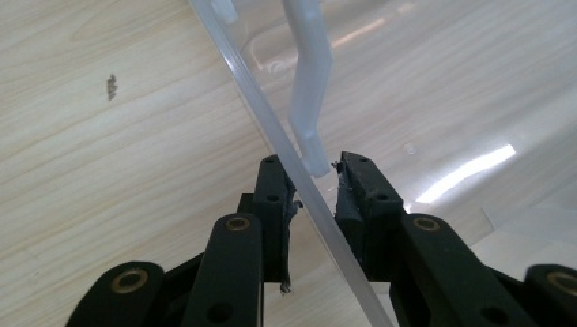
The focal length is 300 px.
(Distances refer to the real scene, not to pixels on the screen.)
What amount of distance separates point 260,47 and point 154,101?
72 mm

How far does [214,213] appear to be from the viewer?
0.553 ft

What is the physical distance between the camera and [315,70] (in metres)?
0.181

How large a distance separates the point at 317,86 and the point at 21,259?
0.193 m

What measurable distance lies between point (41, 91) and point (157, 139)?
0.244 feet

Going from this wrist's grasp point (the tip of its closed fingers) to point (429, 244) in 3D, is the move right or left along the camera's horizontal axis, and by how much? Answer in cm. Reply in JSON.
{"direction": "right", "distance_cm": 2.2}

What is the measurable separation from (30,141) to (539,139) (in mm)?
307

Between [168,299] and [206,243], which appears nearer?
[168,299]

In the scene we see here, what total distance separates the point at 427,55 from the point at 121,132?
0.194m

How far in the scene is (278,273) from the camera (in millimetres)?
80

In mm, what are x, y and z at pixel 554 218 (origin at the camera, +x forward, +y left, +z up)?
(178, -163, -34)

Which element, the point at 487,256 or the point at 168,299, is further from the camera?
the point at 487,256

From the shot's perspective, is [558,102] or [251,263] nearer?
[251,263]

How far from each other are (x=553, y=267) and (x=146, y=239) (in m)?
0.171

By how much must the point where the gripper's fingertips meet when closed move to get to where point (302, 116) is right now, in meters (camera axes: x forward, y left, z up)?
(0.064, 0.001, 0.034)

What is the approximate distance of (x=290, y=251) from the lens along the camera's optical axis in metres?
0.168

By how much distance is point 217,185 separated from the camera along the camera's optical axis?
170 mm

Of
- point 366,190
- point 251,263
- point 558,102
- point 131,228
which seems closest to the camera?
point 251,263

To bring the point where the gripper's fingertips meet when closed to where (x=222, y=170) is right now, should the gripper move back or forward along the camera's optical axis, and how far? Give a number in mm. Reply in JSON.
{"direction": "forward", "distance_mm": 59}

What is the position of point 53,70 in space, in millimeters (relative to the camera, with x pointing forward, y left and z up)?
(174, 139, 55)

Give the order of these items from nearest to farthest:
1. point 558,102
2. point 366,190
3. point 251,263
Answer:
point 251,263 → point 366,190 → point 558,102

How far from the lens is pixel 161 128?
17.3 cm

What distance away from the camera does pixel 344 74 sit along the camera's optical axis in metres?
0.183

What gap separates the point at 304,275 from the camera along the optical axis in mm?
167

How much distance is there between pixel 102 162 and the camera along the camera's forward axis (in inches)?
6.66

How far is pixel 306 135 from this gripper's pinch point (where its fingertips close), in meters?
0.066

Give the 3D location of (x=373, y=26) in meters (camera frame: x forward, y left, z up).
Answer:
(0.187, -0.055, 0.087)
